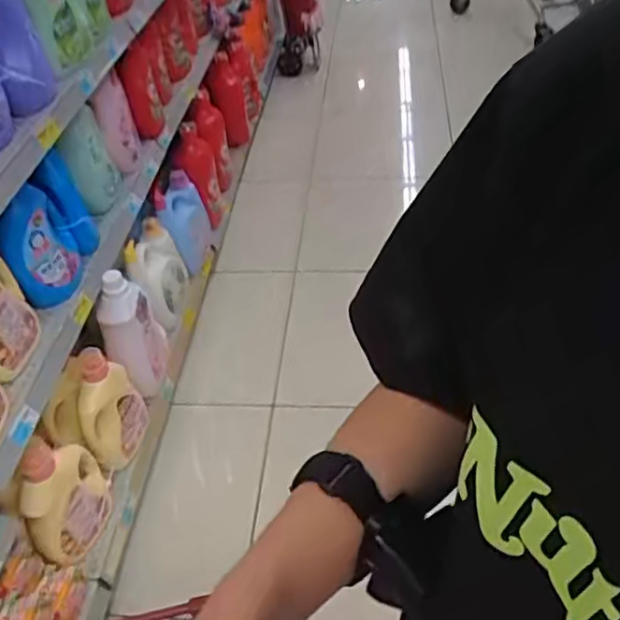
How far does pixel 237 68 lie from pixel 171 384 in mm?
936

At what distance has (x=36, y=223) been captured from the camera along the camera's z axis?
4.013 ft

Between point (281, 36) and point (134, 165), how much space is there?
1005 mm

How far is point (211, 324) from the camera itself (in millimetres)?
1820

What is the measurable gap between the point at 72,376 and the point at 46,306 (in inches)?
6.00

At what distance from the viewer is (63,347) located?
51.78 inches

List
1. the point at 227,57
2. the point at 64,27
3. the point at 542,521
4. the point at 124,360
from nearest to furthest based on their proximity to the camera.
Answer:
1. the point at 542,521
2. the point at 64,27
3. the point at 124,360
4. the point at 227,57

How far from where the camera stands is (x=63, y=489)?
125.9 centimetres

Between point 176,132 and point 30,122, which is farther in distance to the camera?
point 176,132

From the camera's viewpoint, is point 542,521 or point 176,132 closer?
point 542,521

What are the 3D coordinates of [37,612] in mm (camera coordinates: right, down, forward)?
(-479, 533, 1147)

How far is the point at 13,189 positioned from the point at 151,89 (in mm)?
452

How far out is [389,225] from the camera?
219.9 centimetres

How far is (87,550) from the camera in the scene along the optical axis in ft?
4.337

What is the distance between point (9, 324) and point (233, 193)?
991mm

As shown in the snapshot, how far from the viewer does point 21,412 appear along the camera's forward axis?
45.75 inches

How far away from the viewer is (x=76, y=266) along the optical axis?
1.362m

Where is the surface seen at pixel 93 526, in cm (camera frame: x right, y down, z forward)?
(-44.3, 44.3, 133.8)

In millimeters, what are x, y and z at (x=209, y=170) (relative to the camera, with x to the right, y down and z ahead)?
(-280, -386, 1808)

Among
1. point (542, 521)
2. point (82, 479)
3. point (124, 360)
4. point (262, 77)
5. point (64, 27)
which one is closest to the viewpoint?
point (542, 521)

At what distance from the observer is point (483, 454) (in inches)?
11.02

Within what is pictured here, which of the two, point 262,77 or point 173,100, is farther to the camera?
point 262,77

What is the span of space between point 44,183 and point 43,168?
0.030 m
